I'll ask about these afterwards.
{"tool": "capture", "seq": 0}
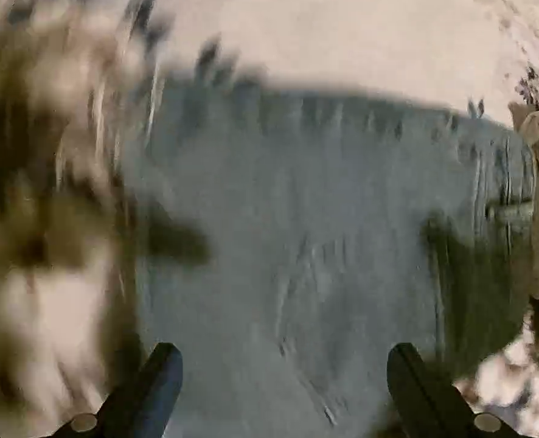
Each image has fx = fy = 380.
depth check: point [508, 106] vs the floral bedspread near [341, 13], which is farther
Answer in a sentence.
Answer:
Point [508, 106] is further away.
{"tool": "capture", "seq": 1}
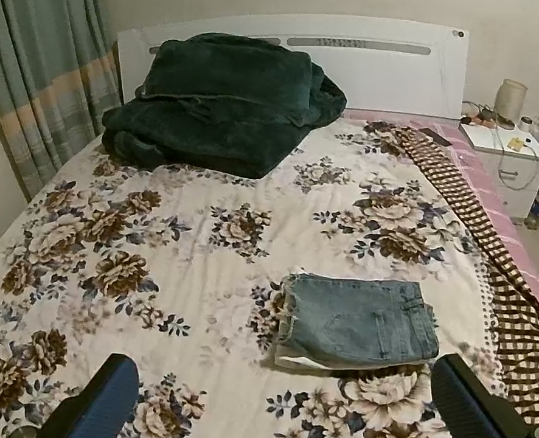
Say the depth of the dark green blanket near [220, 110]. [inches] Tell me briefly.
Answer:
56.7 in.
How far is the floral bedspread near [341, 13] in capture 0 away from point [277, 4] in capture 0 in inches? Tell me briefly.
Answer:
Around 2.4 in, point to point.
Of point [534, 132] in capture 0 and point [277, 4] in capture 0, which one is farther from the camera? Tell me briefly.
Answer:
point [534, 132] in capture 0
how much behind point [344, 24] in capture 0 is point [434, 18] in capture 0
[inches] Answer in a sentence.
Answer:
I'd say 1.9 in.
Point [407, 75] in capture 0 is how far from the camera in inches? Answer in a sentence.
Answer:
That's 12.6 in.
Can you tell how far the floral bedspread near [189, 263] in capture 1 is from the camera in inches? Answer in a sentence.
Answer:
It's roughly 41.0 in from the lens.
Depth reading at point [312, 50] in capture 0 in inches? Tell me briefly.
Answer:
Looks like 11.0 in.
